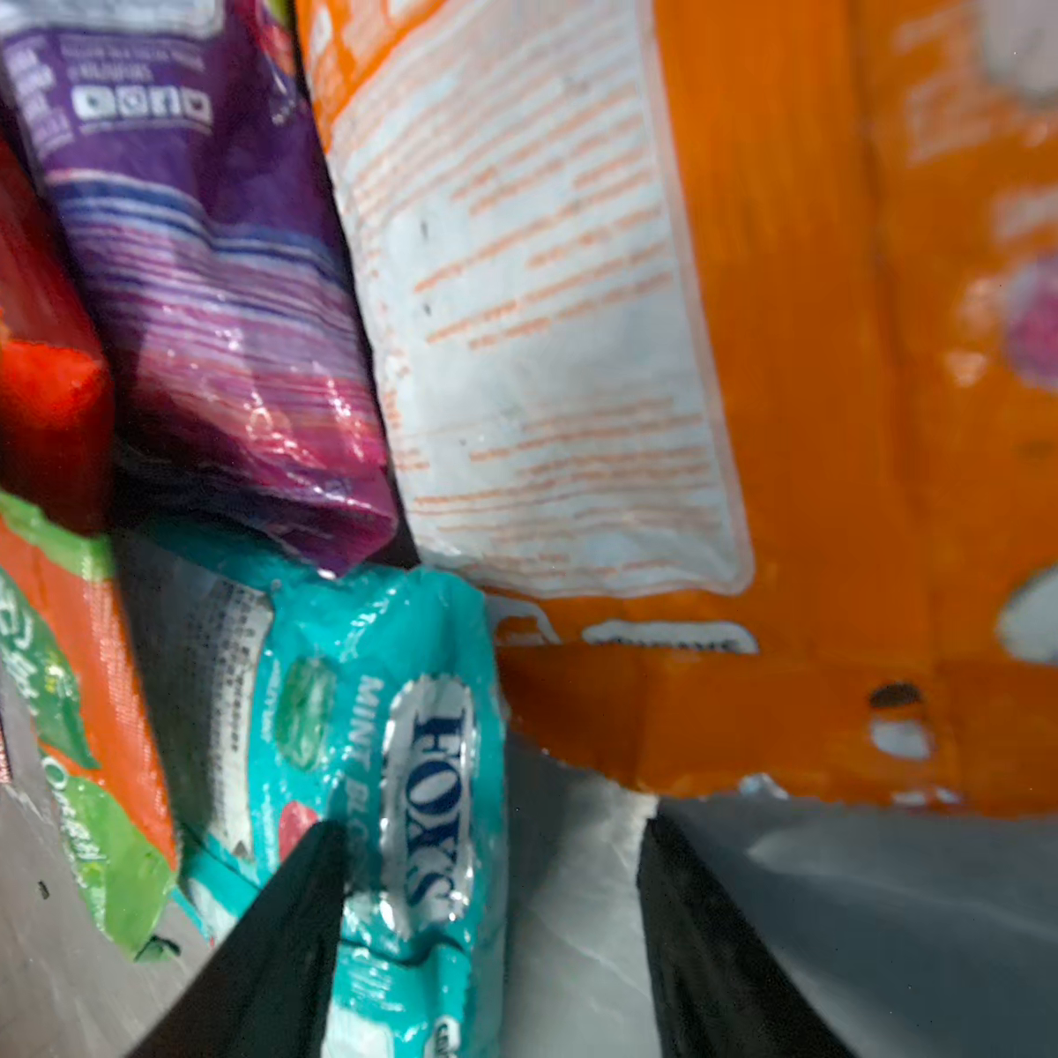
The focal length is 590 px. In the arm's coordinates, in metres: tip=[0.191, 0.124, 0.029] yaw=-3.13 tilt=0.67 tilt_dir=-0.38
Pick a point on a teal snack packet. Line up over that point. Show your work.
Teal snack packet: at (324, 699)
Where the gripper would land: (482, 851)
Error right in the picture ≈ -0.021 m
Error up in the picture ≈ 0.023 m
Picture right, in the arm's axes = (cos(yaw), sin(yaw)) = (cos(-3.13), sin(-3.13)) = (-1.000, -0.012)
Picture up, in the arm's axes = (-sin(yaw), cos(yaw)) = (0.012, -1.000)
Move = error right × picture right + error up × picture up = -0.021 × (-1.000, -0.012) + 0.023 × (0.012, -1.000) = (0.021, -0.023) m
Goal = tip + move = (0.191, 0.124) + (0.021, -0.023) = (0.212, 0.101) m
Distance to move = √(0.021² + (-0.023)²) = 0.031 m
Lined up before moving (within 0.02 m)? 0.031 ≥ 0.02, so no
